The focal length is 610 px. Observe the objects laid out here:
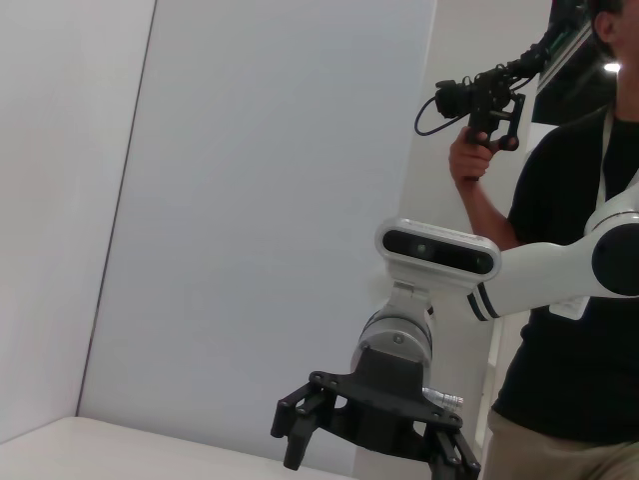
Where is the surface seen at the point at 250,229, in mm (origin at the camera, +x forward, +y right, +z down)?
(806, -83, -18)

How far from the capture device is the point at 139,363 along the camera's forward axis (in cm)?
81.6

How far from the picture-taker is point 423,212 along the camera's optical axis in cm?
160.0

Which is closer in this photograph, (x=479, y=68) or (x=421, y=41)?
(x=421, y=41)

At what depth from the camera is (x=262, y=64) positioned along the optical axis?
0.81 m

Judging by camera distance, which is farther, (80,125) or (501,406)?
(501,406)

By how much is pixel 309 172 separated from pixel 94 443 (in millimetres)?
430

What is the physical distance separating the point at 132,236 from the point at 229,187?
146mm

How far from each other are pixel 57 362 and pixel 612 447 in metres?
0.77

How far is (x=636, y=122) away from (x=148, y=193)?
672mm

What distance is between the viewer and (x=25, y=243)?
0.66 metres

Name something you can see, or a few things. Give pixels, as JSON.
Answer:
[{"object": "person", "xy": [579, 301]}]

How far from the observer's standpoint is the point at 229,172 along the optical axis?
81.0 cm

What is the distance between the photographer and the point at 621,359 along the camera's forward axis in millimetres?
858

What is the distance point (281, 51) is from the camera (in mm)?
808

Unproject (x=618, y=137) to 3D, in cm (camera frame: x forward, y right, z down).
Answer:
(85.8, 42.7, -14.7)

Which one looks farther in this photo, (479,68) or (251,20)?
(479,68)

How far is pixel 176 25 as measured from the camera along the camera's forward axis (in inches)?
32.22
